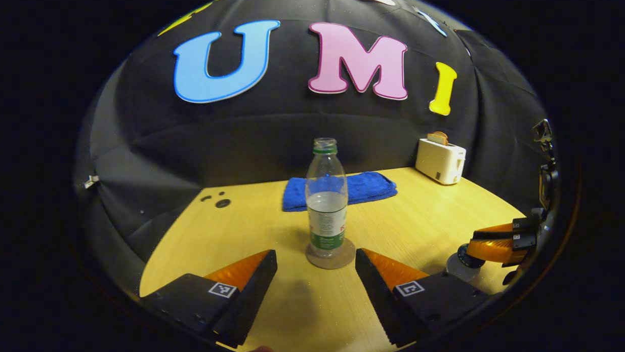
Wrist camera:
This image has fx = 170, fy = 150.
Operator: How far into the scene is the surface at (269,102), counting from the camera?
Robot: 40.8 cm
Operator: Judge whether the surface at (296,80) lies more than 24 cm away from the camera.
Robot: yes
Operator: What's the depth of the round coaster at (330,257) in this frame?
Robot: 26.6 cm
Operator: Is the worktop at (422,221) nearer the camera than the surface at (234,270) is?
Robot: no
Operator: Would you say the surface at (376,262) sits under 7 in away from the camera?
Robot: yes
